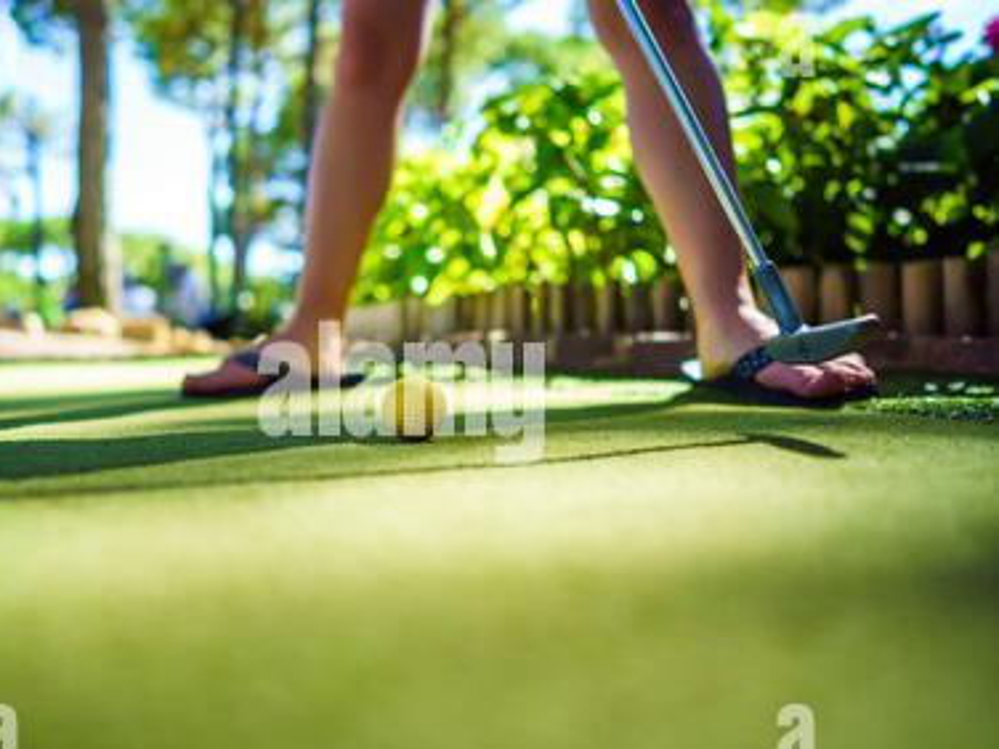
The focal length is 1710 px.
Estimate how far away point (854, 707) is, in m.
1.08
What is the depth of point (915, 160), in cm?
266.7
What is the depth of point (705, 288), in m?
1.96
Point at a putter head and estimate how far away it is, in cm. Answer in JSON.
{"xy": [824, 341], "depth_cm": 172.5}
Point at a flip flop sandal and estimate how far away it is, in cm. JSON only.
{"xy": [763, 394], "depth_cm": 184.8}
